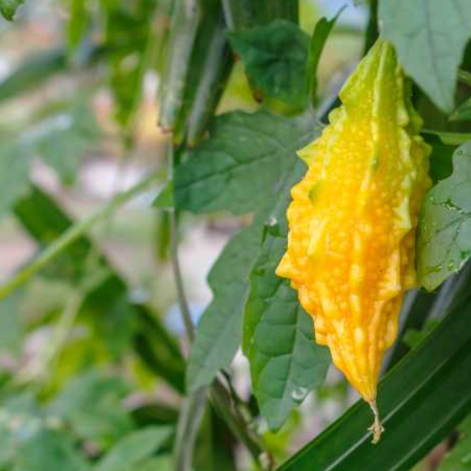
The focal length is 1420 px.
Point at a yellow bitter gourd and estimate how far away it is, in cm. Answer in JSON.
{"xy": [361, 222], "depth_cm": 38.6}
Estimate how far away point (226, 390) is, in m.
0.505
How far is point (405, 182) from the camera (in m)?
0.395
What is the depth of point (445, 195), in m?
0.396
